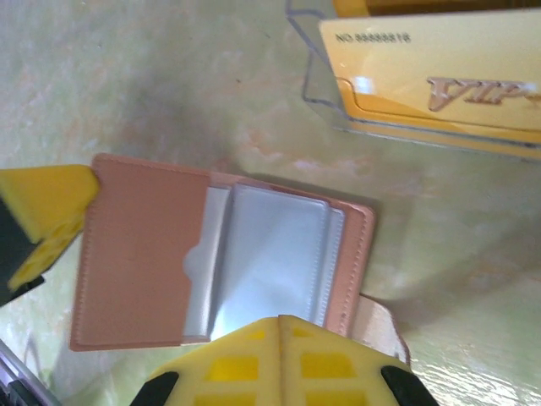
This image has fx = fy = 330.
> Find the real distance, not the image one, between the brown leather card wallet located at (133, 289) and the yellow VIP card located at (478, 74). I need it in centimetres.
17.4 cm
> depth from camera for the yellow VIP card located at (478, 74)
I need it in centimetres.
9.8 cm
